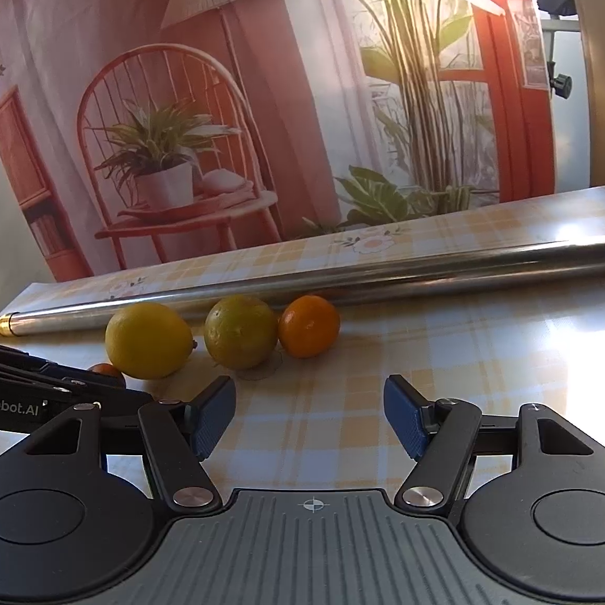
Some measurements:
(1) How much distance separates the camera from the yellow-green fruit located at column 241, row 328? Give it in mm. Leave out the unit.
Solution: 233
(2) What's the yellow-green fruit located at column 241, row 328's width? Give it in mm. Leave out the unit.
Solution: 46
